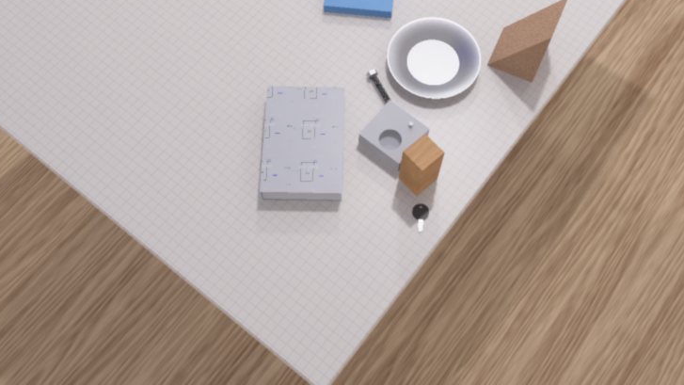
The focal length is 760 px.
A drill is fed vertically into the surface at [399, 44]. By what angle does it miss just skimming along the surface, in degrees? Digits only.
61
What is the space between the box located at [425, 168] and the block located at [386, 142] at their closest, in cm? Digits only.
0.9
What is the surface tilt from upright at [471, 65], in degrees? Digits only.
62
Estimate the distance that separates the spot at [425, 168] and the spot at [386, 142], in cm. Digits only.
12.2
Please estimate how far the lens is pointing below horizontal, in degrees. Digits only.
69
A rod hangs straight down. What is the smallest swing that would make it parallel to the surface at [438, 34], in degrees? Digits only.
62
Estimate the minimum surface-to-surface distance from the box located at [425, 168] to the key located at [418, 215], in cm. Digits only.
1.2
